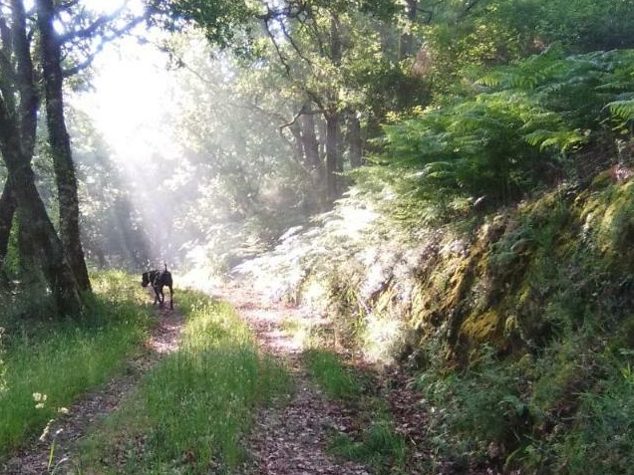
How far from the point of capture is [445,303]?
358 inches

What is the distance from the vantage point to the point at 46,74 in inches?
570

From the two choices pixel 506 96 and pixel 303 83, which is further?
pixel 303 83

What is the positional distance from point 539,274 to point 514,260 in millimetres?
707

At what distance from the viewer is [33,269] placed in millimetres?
13228

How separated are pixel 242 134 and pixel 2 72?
81.9ft

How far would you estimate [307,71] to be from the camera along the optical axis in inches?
1030

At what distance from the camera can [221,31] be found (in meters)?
15.1

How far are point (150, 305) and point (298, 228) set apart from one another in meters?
9.92

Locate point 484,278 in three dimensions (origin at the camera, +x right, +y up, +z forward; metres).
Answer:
(2.01, -0.53, 8.35)

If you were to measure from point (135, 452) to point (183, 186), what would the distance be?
46006mm

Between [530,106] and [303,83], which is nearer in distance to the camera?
[530,106]

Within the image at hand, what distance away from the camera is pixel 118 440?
644cm

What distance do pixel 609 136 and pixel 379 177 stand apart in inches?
185

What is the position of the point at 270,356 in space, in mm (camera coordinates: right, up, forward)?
(-804, -2011, 10644)

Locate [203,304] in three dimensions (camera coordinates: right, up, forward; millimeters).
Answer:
(-3006, -1763, 16538)

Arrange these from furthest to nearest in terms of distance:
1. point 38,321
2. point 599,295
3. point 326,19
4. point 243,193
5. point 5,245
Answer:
point 243,193
point 326,19
point 5,245
point 38,321
point 599,295

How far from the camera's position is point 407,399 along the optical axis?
824 centimetres

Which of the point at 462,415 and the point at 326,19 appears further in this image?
the point at 326,19

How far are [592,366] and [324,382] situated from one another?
165 inches

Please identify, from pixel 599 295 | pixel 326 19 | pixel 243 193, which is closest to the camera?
pixel 599 295

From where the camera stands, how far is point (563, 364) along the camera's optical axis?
600 centimetres

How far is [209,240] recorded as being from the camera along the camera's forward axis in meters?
39.9
